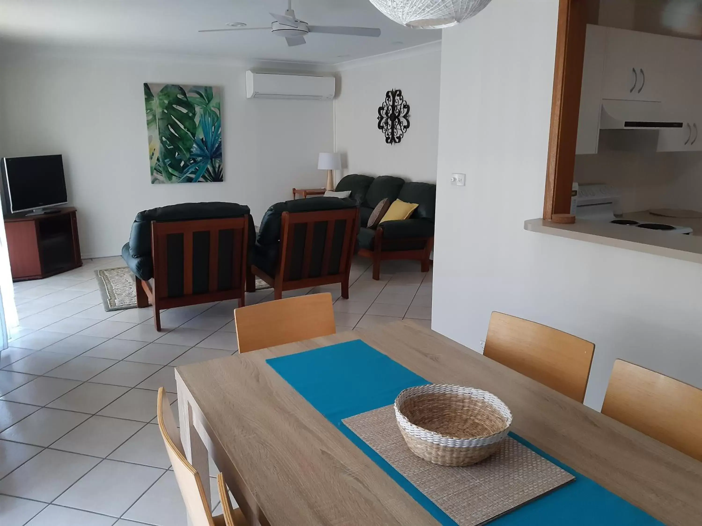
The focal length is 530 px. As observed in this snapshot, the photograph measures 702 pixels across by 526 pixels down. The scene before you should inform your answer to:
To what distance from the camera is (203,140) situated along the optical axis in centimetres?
676

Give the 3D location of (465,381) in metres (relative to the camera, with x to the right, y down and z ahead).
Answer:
(0.34, 0.35, 1.59)

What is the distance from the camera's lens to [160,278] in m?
3.83

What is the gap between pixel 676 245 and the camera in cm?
204

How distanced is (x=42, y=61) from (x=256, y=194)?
2.85 m

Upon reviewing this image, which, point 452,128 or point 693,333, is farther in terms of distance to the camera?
point 452,128

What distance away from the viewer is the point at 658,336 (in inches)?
87.4

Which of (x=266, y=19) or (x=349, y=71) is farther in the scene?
(x=349, y=71)

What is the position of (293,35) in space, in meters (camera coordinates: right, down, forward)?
(-0.44, -1.76, 4.12)

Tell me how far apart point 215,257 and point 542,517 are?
10.8 ft

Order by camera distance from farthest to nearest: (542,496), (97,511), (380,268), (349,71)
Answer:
(349,71), (380,268), (97,511), (542,496)

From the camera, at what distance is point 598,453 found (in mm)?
1227

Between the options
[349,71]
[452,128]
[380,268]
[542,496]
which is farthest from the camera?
[349,71]

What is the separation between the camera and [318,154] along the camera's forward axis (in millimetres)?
7695

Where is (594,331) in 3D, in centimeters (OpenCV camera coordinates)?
(115, 32, 251)

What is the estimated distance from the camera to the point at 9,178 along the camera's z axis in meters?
5.25

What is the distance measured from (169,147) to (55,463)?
16.0 feet

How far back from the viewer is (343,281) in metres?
4.68

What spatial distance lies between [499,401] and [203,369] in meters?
0.91

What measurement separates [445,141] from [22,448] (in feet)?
9.13

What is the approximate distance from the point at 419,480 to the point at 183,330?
3168 millimetres

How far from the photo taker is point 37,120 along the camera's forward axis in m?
5.83
